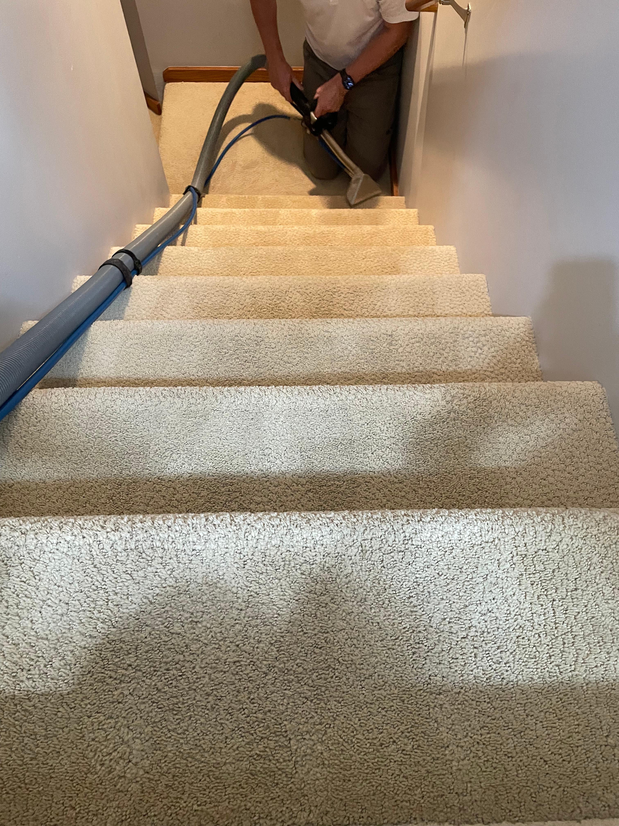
To fit around the khaki pants, the fingers should spread 0.3 m.
Measured from the camera, the carpet cleaning wand is 2.5 m away.
